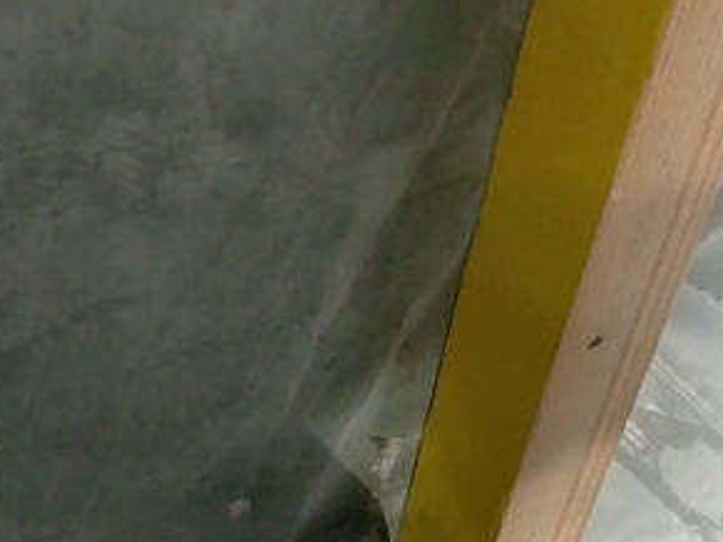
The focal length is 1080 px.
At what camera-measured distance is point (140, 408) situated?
0.123m

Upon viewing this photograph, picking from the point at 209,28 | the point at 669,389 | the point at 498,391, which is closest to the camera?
the point at 209,28

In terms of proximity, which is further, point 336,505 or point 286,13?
point 336,505

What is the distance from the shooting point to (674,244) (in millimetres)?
122

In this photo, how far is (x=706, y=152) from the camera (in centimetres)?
11.5

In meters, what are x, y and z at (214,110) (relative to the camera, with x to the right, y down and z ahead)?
(-0.013, -0.014, 0.106)

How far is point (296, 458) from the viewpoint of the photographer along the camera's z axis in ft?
0.452

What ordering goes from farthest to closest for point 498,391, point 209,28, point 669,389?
point 669,389
point 498,391
point 209,28

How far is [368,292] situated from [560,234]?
23 mm

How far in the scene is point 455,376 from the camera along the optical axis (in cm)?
13.6

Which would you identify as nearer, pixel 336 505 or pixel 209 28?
pixel 209 28

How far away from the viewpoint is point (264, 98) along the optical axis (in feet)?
0.353

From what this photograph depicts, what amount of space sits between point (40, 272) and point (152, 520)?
0.038m

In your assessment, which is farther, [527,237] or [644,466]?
[644,466]

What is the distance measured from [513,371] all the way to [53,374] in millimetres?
49

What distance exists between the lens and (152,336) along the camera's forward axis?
11.8cm

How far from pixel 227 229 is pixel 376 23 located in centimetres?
2.5

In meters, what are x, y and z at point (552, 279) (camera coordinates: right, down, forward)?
(0.022, 0.001, 0.120)

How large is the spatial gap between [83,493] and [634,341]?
0.215 feet

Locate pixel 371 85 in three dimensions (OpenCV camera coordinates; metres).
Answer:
(0.002, -0.018, 0.111)

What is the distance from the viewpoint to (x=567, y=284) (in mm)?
119

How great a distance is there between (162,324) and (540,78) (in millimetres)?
47

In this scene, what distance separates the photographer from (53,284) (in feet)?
0.362
